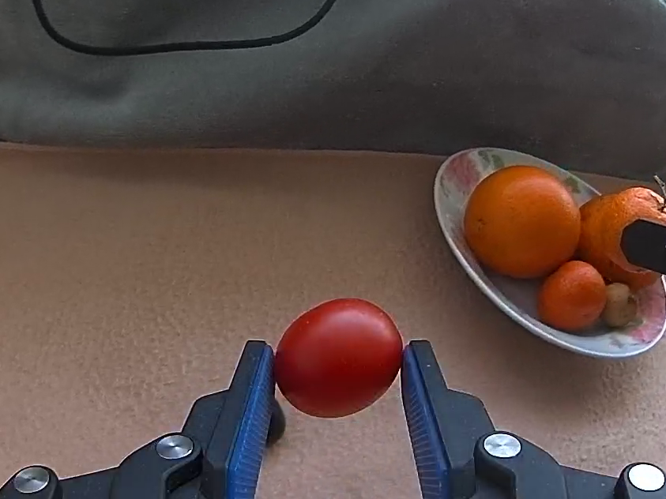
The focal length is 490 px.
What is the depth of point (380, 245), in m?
0.27
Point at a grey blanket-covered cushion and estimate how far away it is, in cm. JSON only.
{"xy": [472, 27], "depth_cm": 25.3}
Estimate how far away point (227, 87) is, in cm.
24.5
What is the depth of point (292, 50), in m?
0.24
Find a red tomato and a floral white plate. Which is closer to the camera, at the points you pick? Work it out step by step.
Red tomato: at (336, 358), depth ≈ 11.0 cm
Floral white plate: at (464, 170), depth ≈ 31.4 cm
Compare the depths: 11.0 < 31.4
Closer: red tomato
